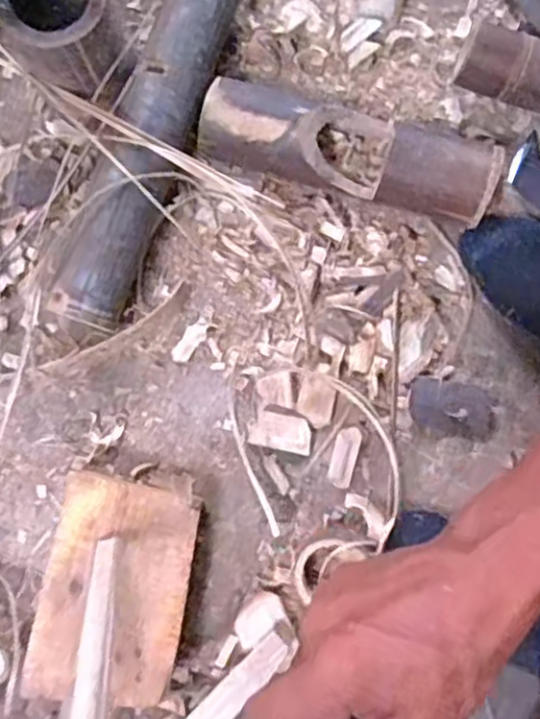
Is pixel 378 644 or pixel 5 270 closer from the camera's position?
pixel 378 644

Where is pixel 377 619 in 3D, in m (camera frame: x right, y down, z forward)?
(0.048, 0.114, 0.324)

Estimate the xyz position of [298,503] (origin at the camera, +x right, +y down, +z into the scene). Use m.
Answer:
(0.027, 0.128, 0.649)

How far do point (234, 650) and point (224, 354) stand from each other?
25.6 cm

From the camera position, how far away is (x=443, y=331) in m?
0.65

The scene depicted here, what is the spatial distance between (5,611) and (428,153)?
547 mm

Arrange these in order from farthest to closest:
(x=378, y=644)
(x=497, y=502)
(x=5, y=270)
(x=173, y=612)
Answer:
(x=5, y=270)
(x=173, y=612)
(x=497, y=502)
(x=378, y=644)

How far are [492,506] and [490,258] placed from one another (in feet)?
1.18

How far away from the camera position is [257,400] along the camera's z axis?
25.42 inches

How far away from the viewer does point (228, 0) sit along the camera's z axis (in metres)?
0.62

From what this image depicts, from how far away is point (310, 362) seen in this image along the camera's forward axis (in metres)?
0.65

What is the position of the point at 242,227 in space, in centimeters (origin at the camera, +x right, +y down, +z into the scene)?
(-2.6, -12.9, 66.0)

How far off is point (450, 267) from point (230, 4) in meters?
0.32

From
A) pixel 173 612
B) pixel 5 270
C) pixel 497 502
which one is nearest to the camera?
pixel 497 502

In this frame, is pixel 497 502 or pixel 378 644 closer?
pixel 378 644

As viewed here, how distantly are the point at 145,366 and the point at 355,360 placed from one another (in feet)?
0.64

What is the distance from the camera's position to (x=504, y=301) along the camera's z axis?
2.112ft

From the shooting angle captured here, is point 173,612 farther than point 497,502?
Yes

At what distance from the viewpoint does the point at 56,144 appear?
25.73 inches

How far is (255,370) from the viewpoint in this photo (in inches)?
25.61

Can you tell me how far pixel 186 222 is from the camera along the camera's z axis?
66.3 cm

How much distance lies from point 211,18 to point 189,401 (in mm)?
356

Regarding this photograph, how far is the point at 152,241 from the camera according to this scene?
0.66m
